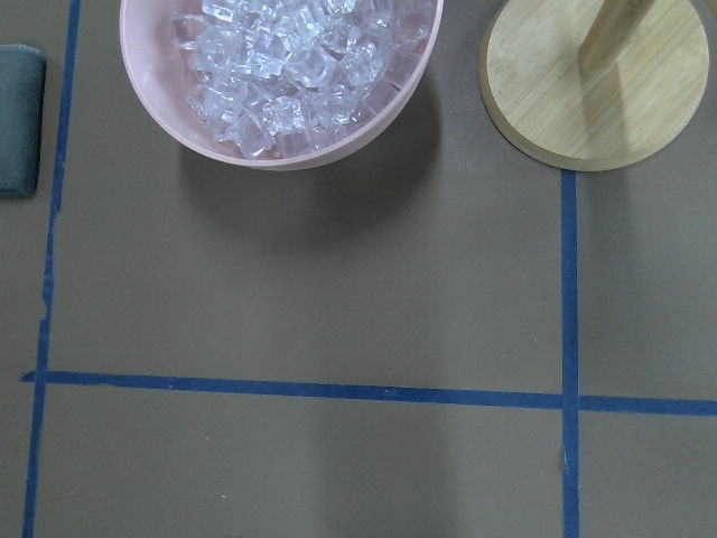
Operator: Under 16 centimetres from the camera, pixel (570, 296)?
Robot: no
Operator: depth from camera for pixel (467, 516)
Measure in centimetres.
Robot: Roughly 35.2 centimetres from the viewpoint.
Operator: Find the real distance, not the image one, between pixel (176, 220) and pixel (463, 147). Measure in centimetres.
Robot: I get 22.7 centimetres.
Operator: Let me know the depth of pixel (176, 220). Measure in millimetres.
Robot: About 408 millimetres from the camera.
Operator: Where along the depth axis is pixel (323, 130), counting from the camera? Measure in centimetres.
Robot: That's 33.4 centimetres.
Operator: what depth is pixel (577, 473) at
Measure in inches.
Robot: It's 13.5 inches away.
